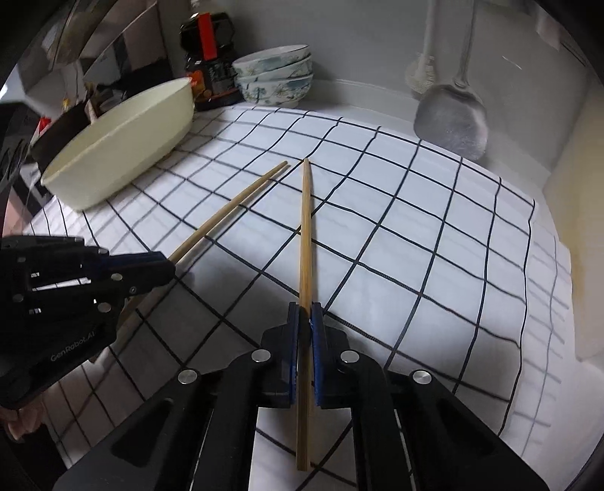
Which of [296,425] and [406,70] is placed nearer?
[296,425]

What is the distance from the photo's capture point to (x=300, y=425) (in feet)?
0.307

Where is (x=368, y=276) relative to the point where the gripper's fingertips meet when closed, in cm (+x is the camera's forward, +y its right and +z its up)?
(1.4, 4.0, 2.5)

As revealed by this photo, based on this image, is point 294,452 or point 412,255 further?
point 412,255

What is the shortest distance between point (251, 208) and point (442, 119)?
0.749ft

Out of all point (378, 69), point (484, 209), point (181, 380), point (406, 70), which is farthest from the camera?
point (378, 69)

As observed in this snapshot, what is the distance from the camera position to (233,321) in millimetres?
130

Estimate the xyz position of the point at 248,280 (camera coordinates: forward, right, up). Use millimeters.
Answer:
(145, -35, -14)

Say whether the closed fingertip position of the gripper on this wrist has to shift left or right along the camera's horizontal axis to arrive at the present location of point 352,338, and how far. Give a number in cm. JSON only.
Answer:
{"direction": "right", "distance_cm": 2.6}

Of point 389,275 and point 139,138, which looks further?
point 139,138

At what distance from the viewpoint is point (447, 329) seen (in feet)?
0.386

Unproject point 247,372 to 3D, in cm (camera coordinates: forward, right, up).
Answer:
(6.6, -1.8, -3.6)

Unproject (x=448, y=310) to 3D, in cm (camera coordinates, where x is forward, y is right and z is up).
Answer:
(12.4, 9.2, -3.4)

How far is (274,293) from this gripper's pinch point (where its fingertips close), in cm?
2.6

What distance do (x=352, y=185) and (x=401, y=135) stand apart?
9.3cm

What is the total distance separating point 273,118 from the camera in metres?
0.256

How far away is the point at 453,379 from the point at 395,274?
7.8 cm

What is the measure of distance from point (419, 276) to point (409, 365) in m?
0.059

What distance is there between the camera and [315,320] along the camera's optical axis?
10.1 cm

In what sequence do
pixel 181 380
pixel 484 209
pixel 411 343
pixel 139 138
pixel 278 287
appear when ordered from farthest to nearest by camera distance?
pixel 139 138 → pixel 484 209 → pixel 278 287 → pixel 411 343 → pixel 181 380

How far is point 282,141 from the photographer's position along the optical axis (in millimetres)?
234

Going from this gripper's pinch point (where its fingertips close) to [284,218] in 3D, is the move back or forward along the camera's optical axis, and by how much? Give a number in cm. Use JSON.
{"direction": "forward", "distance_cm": 4.3}

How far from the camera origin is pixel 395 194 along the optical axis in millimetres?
184

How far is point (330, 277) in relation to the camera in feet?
0.474

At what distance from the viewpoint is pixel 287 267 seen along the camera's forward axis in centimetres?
14.9

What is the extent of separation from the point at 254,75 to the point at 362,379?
343 millimetres

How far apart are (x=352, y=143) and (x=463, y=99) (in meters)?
0.149
